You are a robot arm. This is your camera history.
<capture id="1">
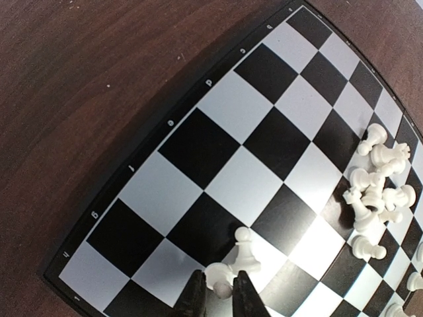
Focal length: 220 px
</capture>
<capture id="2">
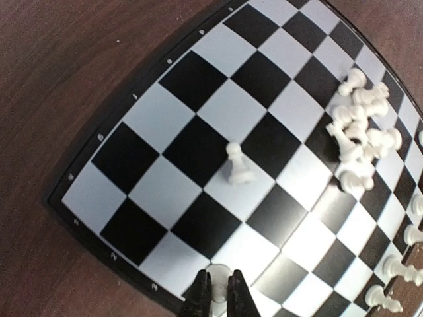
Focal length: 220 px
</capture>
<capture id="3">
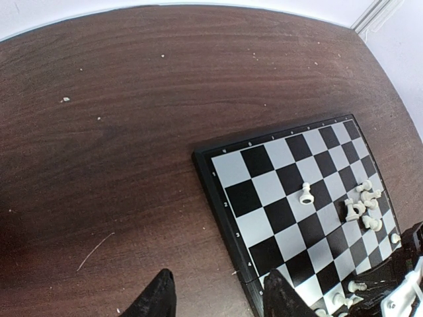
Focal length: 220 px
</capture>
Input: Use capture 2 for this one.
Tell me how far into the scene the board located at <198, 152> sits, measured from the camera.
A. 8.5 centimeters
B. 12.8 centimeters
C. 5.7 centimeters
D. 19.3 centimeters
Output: B.
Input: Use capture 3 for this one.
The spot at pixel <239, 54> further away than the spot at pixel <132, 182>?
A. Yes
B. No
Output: A.
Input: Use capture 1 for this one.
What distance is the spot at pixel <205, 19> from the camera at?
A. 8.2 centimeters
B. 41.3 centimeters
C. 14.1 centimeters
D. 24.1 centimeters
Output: C.
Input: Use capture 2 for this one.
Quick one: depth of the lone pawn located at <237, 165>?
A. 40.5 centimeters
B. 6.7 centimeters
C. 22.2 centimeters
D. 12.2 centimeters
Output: D.
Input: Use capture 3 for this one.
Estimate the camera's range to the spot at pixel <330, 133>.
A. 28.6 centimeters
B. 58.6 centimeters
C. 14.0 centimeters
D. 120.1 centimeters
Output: A.
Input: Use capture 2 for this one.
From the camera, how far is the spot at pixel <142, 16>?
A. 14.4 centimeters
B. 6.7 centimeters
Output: A.
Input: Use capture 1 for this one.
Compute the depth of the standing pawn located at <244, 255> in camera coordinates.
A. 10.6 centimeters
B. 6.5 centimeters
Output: A.
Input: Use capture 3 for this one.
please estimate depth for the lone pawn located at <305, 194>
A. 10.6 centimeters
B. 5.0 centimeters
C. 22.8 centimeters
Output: C.
